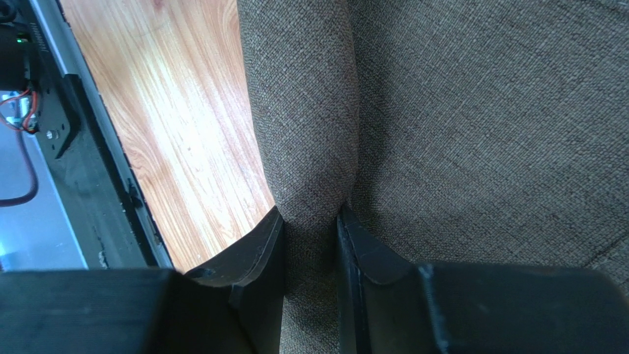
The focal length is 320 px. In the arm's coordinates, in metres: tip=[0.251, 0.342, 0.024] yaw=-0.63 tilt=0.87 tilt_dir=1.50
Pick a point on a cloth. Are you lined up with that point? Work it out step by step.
Cloth: at (440, 107)
Where the gripper would land if it went straight down: (321, 206)
Offset right in the image ≈ 0.054 m
Offset up in the image ≈ 0.048 m
Image right, in the arm's axes = (cos(yaw), sin(yaw)) = (cos(-0.63), sin(-0.63)) = (0.808, -0.589)
Image up, in the arm's axes = (-sin(yaw), cos(yaw)) = (0.589, 0.808)
Move = offset right · image right + offset up · image up = 0.054 · (0.808, -0.589) + 0.048 · (0.589, 0.808) = (0.072, 0.007) m
New position = tip + move = (0.251, 0.342) + (0.072, 0.007) = (0.323, 0.349) m
Length of the move = √(0.072² + 0.007²) = 0.072 m
Lined up (within 0.02 m)? 0.072 ≥ 0.02, so no
